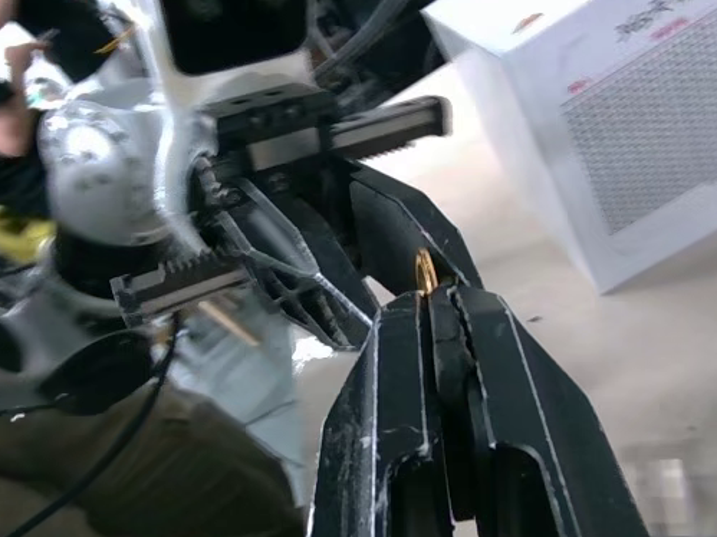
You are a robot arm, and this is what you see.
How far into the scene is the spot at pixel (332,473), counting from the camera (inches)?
2.4 inches
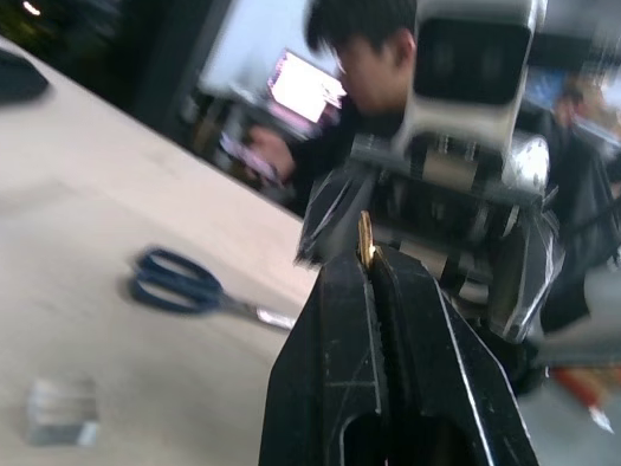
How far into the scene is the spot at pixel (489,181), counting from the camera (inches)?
6.7 inches
